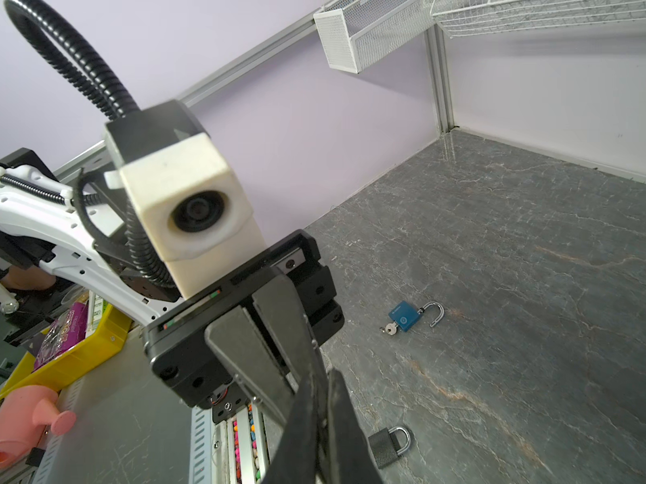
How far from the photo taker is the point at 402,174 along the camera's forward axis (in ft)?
2.38

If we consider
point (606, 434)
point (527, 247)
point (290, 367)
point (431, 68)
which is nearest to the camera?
point (290, 367)

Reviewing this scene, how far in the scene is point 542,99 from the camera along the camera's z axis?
54.1 cm

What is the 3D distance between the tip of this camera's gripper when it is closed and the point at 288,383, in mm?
26

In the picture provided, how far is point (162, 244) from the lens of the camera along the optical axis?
0.290ft

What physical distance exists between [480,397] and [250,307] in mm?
347

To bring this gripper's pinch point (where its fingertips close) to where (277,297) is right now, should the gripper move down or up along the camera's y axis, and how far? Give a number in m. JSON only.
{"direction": "up", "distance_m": 0.022}

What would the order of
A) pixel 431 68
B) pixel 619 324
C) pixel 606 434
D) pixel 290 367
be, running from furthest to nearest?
pixel 431 68 → pixel 619 324 → pixel 606 434 → pixel 290 367

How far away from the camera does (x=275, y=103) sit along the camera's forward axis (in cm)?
63.0

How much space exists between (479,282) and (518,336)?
0.09 meters

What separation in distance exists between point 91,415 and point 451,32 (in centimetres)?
104.5

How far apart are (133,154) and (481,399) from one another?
1.378ft

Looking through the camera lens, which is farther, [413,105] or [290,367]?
[413,105]

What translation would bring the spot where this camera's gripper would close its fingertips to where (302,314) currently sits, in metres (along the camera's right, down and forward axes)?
(-0.008, -0.015, 0.035)

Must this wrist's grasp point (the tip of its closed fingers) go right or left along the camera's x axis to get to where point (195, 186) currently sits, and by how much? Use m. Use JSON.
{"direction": "left", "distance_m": 0.037}

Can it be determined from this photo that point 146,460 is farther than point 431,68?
No

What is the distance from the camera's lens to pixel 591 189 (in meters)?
0.47

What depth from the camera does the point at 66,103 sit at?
0.51 metres

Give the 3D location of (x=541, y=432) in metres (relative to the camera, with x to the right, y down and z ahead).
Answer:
(0.237, 0.194, 0.304)

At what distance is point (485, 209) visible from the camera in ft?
1.75

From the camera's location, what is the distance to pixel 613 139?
0.47 m

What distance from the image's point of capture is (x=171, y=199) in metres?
0.08

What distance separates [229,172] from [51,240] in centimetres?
33.3

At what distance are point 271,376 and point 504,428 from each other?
0.34 m

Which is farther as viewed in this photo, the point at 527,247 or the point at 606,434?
the point at 527,247

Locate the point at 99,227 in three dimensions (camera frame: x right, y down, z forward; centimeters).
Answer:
(-22.2, -1.4, 26.8)

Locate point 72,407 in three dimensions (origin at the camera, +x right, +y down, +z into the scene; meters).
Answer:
(-0.596, 0.368, 0.652)
